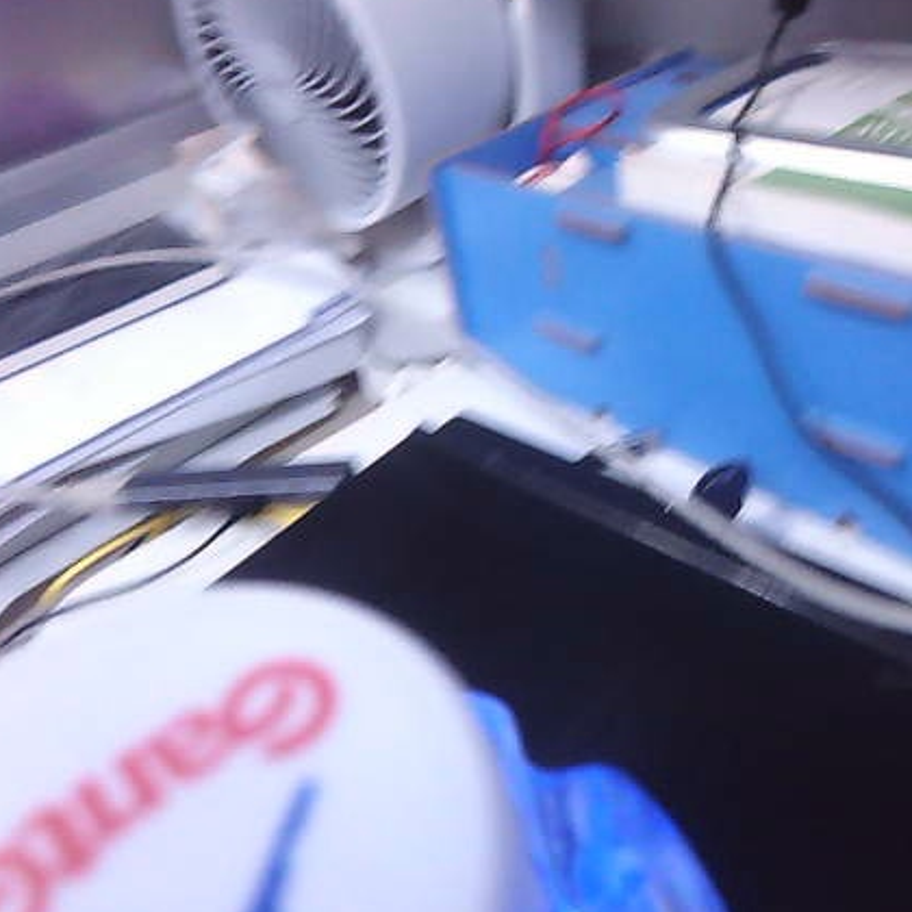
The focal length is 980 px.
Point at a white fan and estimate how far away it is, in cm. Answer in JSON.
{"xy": [363, 70], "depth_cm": 56.0}
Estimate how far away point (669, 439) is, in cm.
45.2
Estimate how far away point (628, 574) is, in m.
0.360
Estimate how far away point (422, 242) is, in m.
0.646
